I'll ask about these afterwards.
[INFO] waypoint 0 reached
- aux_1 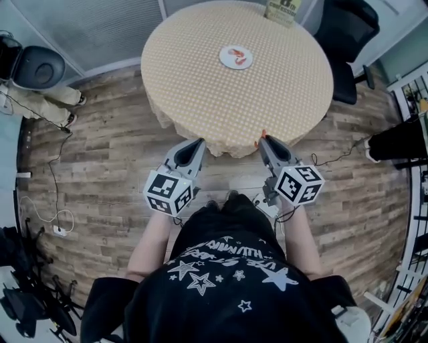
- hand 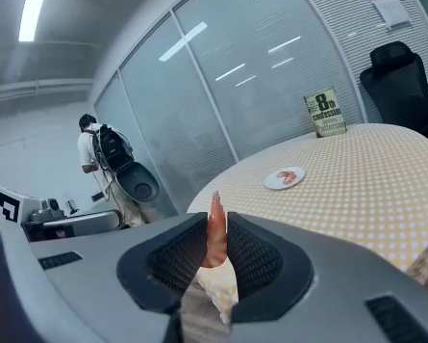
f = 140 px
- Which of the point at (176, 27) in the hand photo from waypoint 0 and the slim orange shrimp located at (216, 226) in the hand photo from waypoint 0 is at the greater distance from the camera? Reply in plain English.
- From the camera's viewpoint, the farther of the point at (176, 27) in the hand photo from waypoint 0 and the slim orange shrimp located at (216, 226) in the hand photo from waypoint 0 is the point at (176, 27) in the hand photo from waypoint 0.
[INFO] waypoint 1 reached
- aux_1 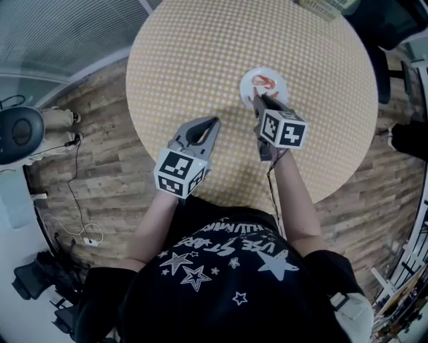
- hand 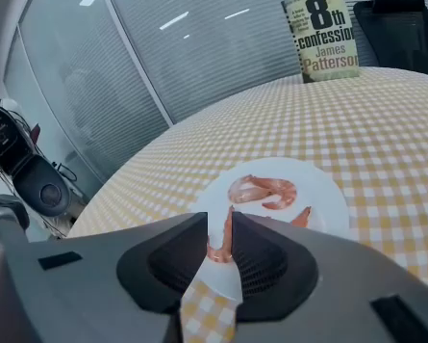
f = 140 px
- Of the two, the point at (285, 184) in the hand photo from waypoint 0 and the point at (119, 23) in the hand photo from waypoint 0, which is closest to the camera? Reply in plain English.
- Between the point at (285, 184) in the hand photo from waypoint 0 and the point at (119, 23) in the hand photo from waypoint 0, the lens is nearest to the point at (285, 184) in the hand photo from waypoint 0.
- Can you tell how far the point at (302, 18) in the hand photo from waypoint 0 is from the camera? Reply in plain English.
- Along the camera's viewing axis, the point at (302, 18) in the hand photo from waypoint 0 is 58.0 cm out.
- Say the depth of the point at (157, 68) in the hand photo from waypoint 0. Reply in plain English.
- The point at (157, 68) in the hand photo from waypoint 0 appears at a camera distance of 123.9 cm.
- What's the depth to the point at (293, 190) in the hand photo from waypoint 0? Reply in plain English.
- Looking through the camera, the point at (293, 190) in the hand photo from waypoint 0 is about 42.9 cm away.
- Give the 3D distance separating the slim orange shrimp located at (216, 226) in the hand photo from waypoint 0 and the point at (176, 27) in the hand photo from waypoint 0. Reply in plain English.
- The straight-line distance between the slim orange shrimp located at (216, 226) in the hand photo from waypoint 0 and the point at (176, 27) in the hand photo from waypoint 0 is 168.3 cm.
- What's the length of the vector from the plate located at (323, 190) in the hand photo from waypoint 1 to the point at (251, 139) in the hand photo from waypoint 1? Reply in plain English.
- Straight-line distance, the plate located at (323, 190) in the hand photo from waypoint 1 to the point at (251, 139) in the hand photo from waypoint 1: 15.4 cm.
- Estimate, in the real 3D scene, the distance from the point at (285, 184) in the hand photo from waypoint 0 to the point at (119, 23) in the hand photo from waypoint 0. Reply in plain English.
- The segment joining the point at (285, 184) in the hand photo from waypoint 0 and the point at (119, 23) in the hand photo from waypoint 0 has a length of 261.8 cm.
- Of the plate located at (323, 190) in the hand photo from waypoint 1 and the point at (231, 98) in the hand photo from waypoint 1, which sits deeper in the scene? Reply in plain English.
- For the plate located at (323, 190) in the hand photo from waypoint 1 versus the point at (231, 98) in the hand photo from waypoint 1, the deeper object is the point at (231, 98) in the hand photo from waypoint 1.
